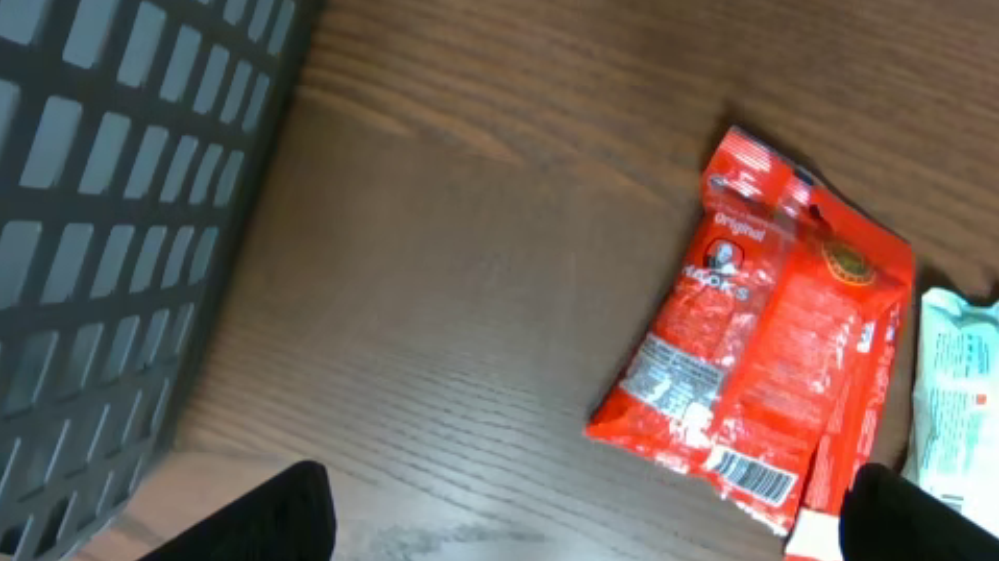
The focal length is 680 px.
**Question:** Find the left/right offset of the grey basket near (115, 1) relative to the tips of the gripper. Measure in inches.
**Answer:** 5.3 inches to the left.

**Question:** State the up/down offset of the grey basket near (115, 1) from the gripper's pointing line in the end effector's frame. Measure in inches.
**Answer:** 2.2 inches up.

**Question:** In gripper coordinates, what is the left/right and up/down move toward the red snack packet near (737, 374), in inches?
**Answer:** 2.8 inches to the right and 4.4 inches down.

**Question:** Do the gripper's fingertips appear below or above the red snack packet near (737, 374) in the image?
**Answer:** Below.

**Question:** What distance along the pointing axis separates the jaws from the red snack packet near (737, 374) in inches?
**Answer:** Approximately 7.4 inches.

